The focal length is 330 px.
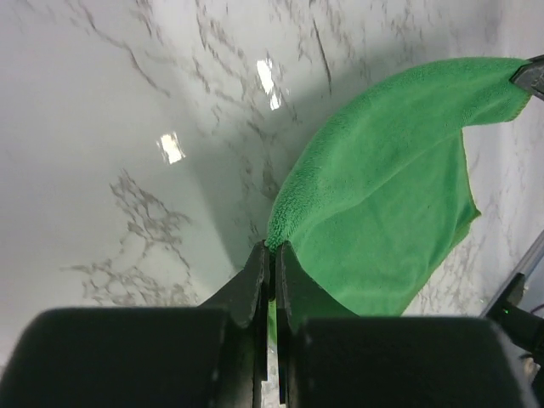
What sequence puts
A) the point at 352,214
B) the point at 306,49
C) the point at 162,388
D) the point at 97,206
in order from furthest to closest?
the point at 352,214 → the point at 306,49 → the point at 97,206 → the point at 162,388

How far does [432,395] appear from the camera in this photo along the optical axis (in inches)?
1.14

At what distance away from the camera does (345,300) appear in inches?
10.73

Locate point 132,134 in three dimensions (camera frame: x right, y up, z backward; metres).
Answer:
(-0.073, 0.035, -0.166)

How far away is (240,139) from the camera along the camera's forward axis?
0.670 feet

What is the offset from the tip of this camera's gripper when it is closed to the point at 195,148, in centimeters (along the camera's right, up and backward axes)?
(-4.4, 5.1, -3.9)

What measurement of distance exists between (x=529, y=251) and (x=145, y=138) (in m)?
0.748

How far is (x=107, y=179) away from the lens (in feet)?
0.540

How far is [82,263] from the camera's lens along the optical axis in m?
0.167

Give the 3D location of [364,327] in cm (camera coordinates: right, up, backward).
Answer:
(0.9, -1.2, -3.3)

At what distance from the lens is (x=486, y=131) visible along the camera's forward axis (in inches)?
15.93

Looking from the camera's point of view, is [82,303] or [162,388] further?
[82,303]

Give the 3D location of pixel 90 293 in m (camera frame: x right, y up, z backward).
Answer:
(-0.097, -0.046, -0.173)

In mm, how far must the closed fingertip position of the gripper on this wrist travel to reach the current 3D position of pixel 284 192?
26

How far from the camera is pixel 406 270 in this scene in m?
0.322

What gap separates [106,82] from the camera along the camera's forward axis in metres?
0.154

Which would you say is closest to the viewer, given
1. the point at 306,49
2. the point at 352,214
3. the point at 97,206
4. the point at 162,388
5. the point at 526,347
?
the point at 162,388

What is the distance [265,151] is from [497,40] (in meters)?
0.329

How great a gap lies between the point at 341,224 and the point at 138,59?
0.171m

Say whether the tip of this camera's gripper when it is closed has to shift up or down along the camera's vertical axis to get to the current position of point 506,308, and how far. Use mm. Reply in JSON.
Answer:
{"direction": "down", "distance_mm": 165}

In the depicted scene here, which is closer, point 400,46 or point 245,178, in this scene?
point 245,178

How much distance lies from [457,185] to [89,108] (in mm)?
334

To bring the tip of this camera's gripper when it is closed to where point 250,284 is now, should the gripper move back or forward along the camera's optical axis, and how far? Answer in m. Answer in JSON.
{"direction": "back", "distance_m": 0.057}

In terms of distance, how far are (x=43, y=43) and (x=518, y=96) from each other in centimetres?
32.3

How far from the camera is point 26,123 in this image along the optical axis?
14.0 centimetres

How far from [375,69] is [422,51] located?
6.6cm

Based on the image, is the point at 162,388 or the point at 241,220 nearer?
the point at 162,388
